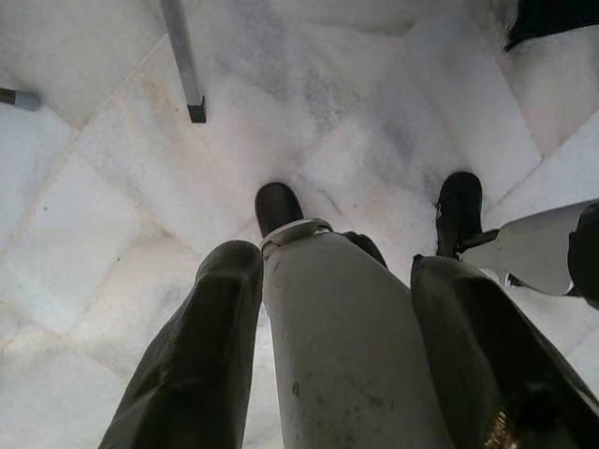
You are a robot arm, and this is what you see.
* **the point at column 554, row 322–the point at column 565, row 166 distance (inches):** 11.4
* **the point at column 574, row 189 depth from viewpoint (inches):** 26.0
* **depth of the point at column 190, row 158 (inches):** 23.3
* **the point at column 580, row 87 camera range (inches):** 24.8
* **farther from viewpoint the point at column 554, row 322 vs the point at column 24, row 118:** point at column 554, row 322
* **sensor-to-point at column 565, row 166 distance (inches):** 25.7
